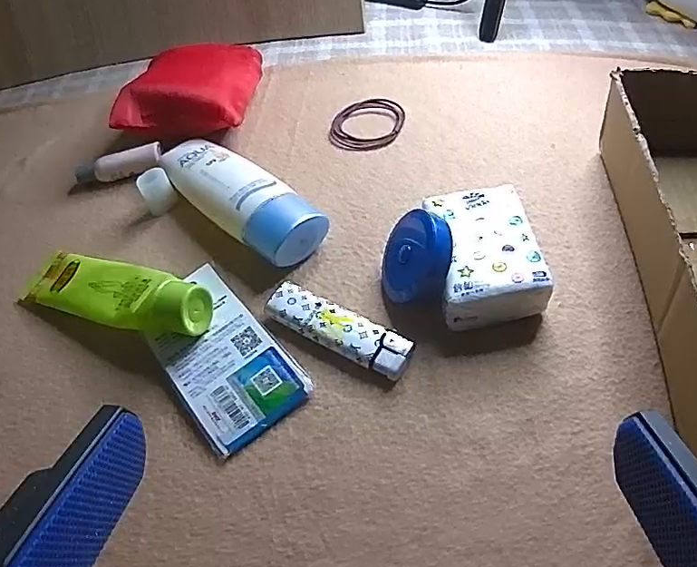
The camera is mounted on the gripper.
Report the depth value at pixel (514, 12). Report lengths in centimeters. 48
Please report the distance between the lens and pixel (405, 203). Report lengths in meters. 0.34
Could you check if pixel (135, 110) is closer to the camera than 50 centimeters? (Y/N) Y
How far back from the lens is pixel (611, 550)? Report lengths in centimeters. 21
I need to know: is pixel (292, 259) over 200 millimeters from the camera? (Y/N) Y
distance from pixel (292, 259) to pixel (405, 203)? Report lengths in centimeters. 8
